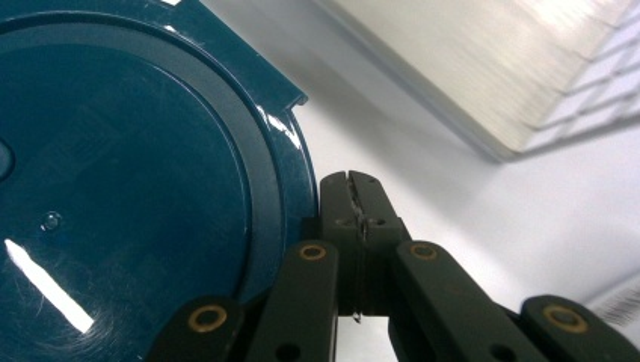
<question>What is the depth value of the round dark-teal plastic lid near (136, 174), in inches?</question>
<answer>4.4 inches</answer>
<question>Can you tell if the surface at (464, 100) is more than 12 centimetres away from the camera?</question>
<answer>yes</answer>
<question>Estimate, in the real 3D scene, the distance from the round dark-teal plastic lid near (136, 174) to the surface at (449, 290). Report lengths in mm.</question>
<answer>102 millimetres</answer>
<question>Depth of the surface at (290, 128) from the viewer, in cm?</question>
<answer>11.1 centimetres</answer>
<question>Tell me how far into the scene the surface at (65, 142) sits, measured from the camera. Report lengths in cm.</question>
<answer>10.8 centimetres</answer>
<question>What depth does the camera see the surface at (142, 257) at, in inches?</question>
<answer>4.3 inches</answer>
